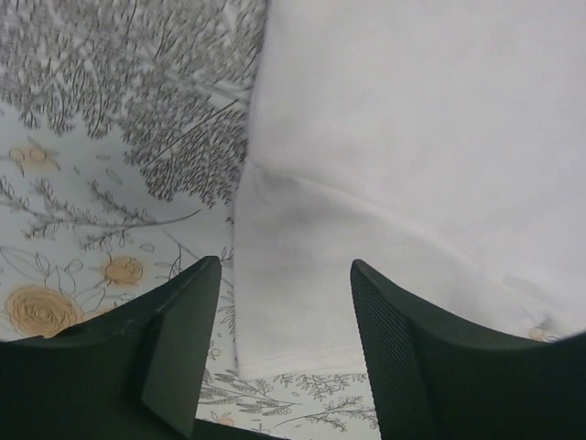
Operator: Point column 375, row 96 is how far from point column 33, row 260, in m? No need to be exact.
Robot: around 0.19 metres
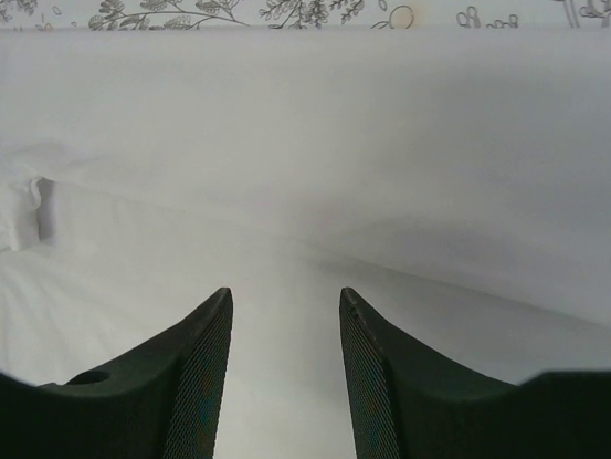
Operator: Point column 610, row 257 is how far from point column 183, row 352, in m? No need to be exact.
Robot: around 0.14 metres
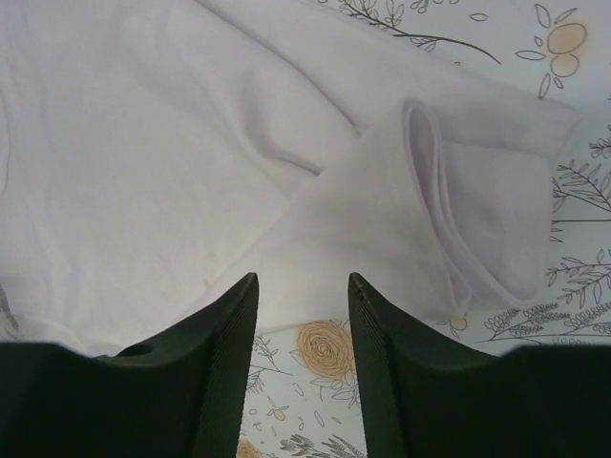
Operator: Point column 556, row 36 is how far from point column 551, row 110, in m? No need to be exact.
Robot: around 0.03 metres
